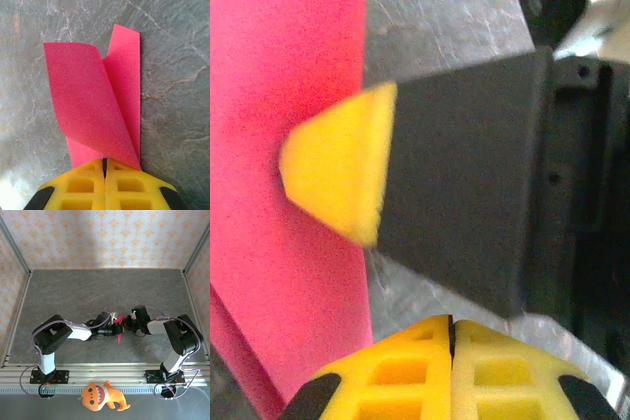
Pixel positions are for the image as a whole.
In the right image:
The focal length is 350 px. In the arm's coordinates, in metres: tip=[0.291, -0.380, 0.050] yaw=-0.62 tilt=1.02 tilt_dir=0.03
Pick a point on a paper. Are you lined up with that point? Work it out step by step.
Paper: pixel (256, 262)
Spot straight below the gripper: (376, 321)
Error right in the picture: about -0.038 m
Error up in the picture: about 0.022 m
Picture right, in the arm's axes = (cos(yaw), sin(yaw)) = (cos(-0.62), sin(-0.62)) = (0.814, -0.581)
Picture up, in the arm's axes = (-sin(yaw), cos(yaw)) = (0.581, 0.814)
Move = error right * picture right + error up * picture up = -0.038 * (0.814, -0.581) + 0.022 * (0.581, 0.814) = (-0.018, 0.040) m
New position = tip + move = (0.291, -0.380) + (-0.018, 0.040) = (0.273, -0.340) m
Length of the move = sqrt((-0.018)^2 + 0.040^2) = 0.044 m
Lined up (within 0.02 m)? 0.044 >= 0.02, so no
